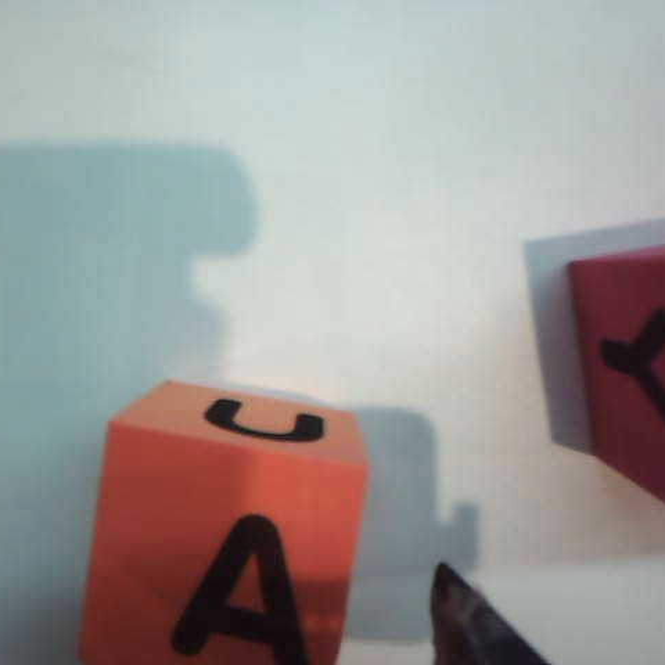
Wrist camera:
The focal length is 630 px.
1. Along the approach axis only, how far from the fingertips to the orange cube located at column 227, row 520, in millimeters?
25
